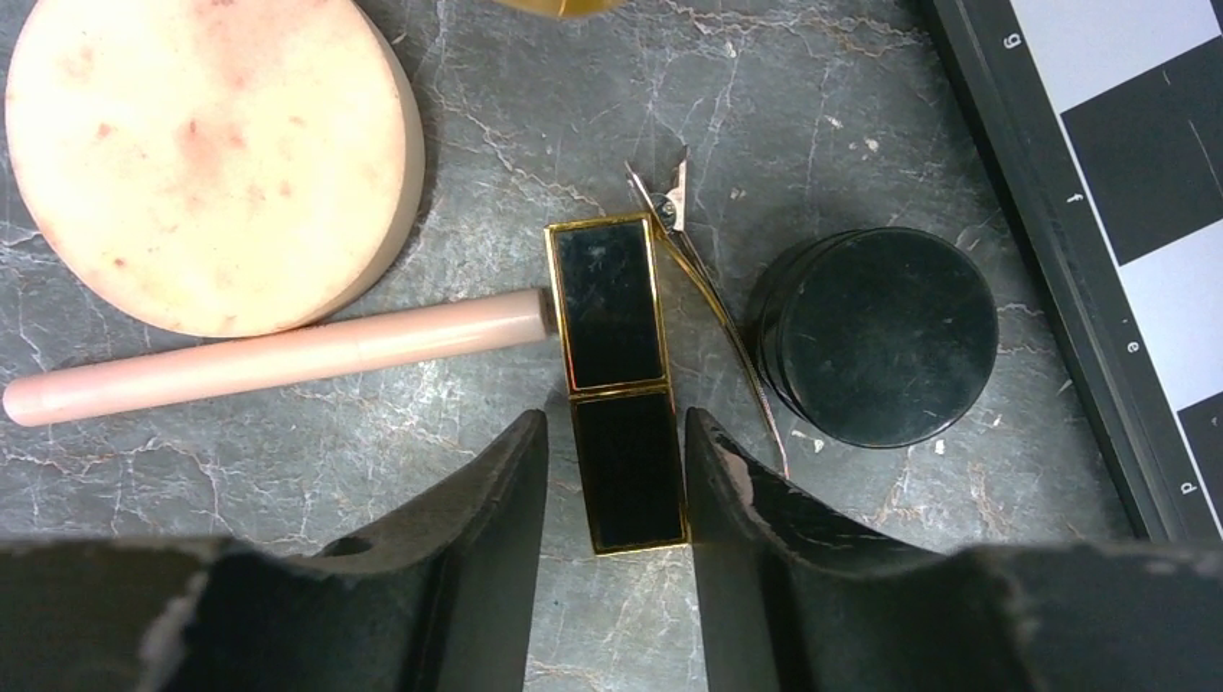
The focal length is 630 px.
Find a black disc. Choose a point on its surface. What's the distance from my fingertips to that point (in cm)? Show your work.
Where the fingertips would meet: pixel (612, 425), depth ≈ 14.9 cm
Black disc: pixel (884, 352), depth ≈ 12.3 cm
Ahead = object depth − fingertip depth = 12.3 − 14.9 = -2.6 cm
Right of the fingertips ≈ 5.4 cm
Down from the fingertips ≈ -1.8 cm
Straight-line distance = √(ahead² + right² + down²) = √((-2.6)² + 5.4² + (-1.8)²) = 6.3 cm
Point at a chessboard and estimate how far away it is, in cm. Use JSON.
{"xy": [1085, 75], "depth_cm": 12.8}
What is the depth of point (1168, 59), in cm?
12.7
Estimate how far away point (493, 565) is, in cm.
8.3
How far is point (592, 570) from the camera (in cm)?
16.3
